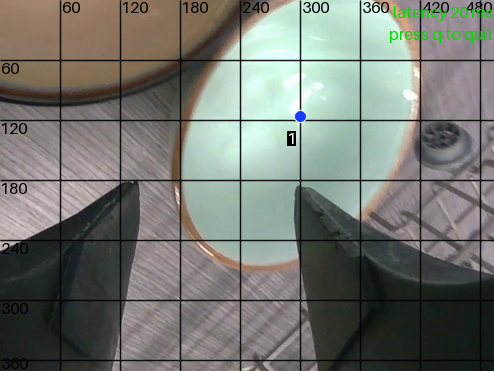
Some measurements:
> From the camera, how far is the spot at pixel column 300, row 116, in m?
0.205
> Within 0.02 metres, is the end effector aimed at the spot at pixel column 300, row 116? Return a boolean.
False
